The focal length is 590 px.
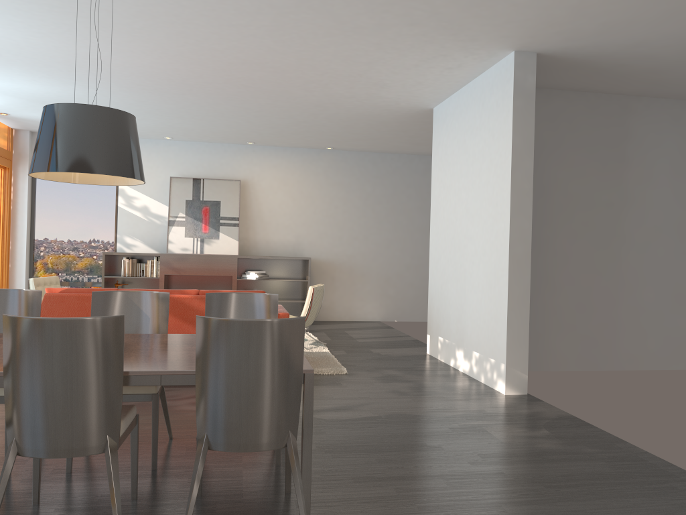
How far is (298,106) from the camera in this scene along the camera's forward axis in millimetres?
7766

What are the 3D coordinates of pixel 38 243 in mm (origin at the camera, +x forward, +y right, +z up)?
(10108, -5180, 157)

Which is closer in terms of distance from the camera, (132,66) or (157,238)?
(132,66)

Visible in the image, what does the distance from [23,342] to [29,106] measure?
6954mm

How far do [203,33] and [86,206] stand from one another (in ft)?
19.9

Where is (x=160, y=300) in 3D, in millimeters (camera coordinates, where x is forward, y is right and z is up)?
(3864, -1188, -315)

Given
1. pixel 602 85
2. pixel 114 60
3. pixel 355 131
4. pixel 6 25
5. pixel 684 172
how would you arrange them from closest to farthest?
pixel 6 25
pixel 114 60
pixel 602 85
pixel 684 172
pixel 355 131

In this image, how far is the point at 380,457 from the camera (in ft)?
12.0

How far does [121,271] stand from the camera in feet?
33.2

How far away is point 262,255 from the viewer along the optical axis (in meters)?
10.7

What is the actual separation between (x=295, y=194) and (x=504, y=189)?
580 centimetres

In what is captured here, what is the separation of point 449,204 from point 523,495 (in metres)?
4.28

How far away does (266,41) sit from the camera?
5.37m

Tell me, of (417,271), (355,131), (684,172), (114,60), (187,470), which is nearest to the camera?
(187,470)

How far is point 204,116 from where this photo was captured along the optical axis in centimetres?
847

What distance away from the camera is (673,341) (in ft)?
22.7

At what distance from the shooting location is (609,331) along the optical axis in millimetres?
6769

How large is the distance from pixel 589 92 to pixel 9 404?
6.44 metres

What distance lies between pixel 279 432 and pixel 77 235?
8809mm

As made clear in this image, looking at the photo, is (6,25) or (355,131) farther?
(355,131)

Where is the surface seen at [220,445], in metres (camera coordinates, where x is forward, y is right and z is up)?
(2.56, -0.53, -0.83)

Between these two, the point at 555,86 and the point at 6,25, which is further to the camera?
the point at 555,86

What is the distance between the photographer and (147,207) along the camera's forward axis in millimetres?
10357
